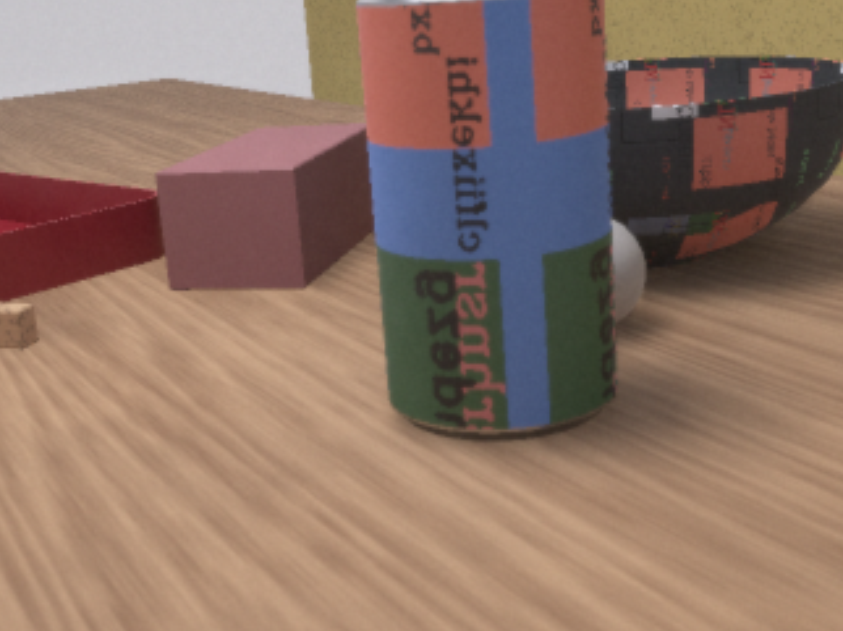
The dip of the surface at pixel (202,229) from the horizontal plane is 90 degrees.
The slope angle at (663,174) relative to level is 74 degrees.
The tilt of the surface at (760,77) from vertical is 3 degrees.
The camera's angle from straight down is 74 degrees.
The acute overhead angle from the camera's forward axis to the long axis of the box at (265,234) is 15 degrees.
